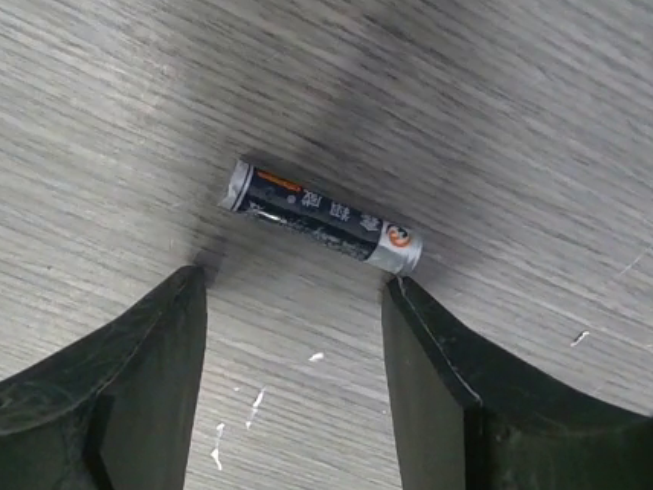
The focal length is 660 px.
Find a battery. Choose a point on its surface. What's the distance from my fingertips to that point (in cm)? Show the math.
Where the fingertips would meet: pixel (292, 280), depth ≈ 14.9 cm
Battery: pixel (263, 196), depth ≈ 13.6 cm
Forward = object depth − fingertip depth = 13.6 − 14.9 = -1.3 cm
Right of the fingertips ≈ -0.6 cm
Down from the fingertips ≈ -1.9 cm
Distance = √(forward² + right² + down²) = √((-1.3)² + (-0.6)² + (-1.9)²) = 2.4 cm
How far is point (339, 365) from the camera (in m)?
0.166
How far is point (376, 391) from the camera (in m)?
0.170
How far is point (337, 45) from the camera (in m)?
0.121
